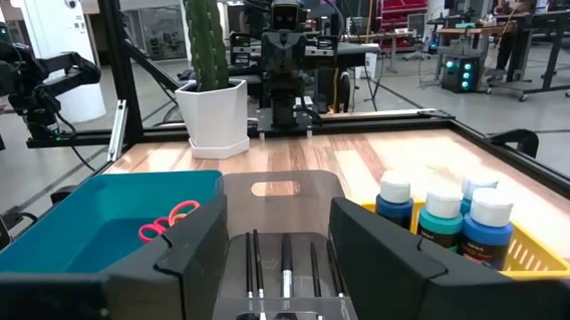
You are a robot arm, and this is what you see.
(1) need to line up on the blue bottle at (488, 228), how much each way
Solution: 182 mm right, 92 mm down.
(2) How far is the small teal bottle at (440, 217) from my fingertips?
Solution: 230 mm.
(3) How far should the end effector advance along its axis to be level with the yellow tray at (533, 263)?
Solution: 134 mm.
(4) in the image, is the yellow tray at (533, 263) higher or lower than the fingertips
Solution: Lower.
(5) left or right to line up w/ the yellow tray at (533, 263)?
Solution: Right.
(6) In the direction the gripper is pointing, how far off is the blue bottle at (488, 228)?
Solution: 127 mm.
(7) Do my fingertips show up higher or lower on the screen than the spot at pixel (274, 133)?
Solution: Lower.
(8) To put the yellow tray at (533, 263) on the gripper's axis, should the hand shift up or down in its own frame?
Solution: Down.
